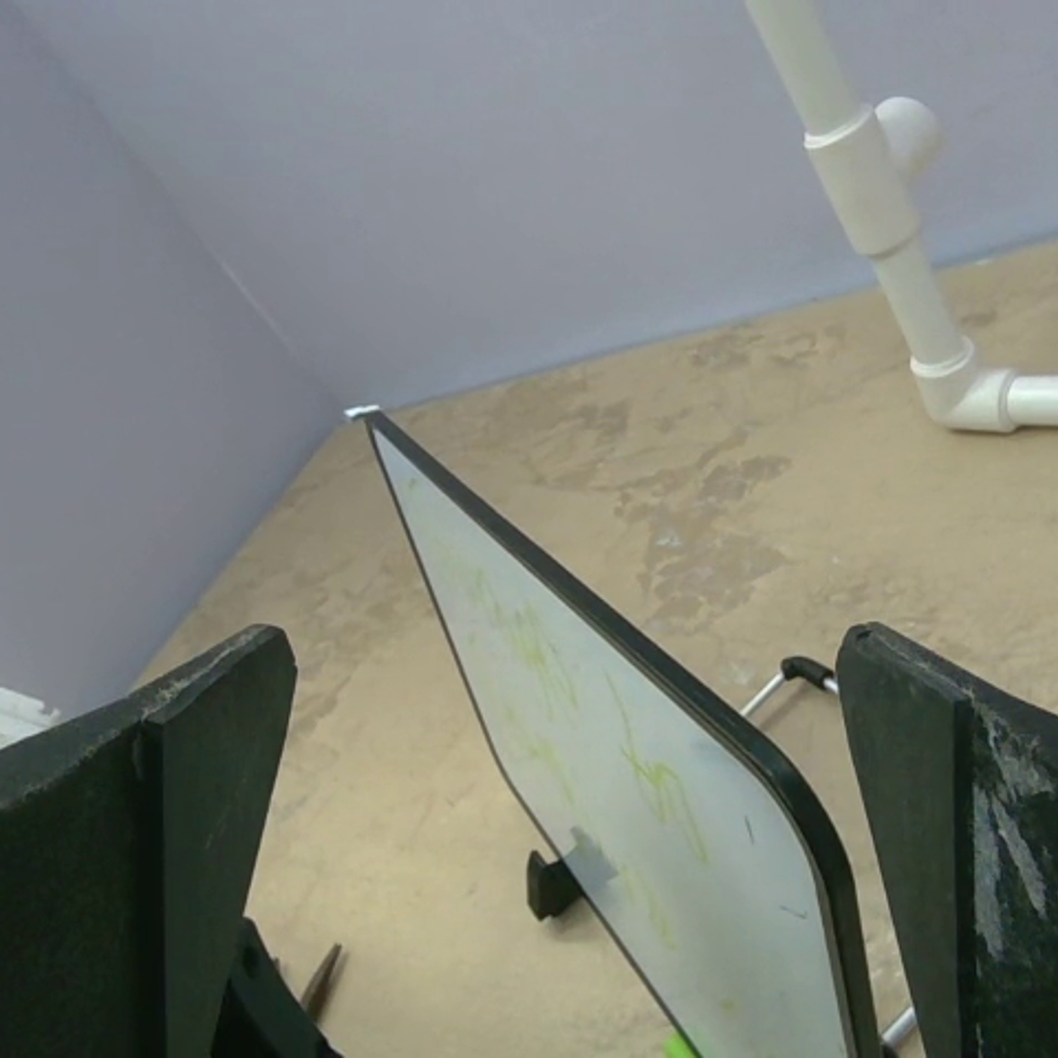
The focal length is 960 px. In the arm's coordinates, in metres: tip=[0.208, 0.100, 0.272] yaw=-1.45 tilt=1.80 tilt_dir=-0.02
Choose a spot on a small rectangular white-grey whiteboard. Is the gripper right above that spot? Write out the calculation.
Small rectangular white-grey whiteboard: at (651, 781)
Where the gripper would land: (808, 1019)
Gap right in the image ~ -0.020 m
Gap up in the image ~ 0.059 m
Image right, in the arm's axes = (cos(yaw), sin(yaw)) = (cos(-1.45), sin(-1.45)) = (0.121, -0.993)
Image up, in the arm's axes = (-sin(yaw), cos(yaw)) = (0.993, 0.121)
Move = gap right * image right + gap up * image up = -0.020 * (0.121, -0.993) + 0.059 * (0.993, 0.121) = (0.056, 0.027) m
New position = tip + move = (0.208, 0.100) + (0.056, 0.027) = (0.264, 0.127) m
Distance to move = sqrt(0.056**2 + 0.027**2) = 0.062 m
Lined up (within 0.02 m)? 0.062 >= 0.02, so no
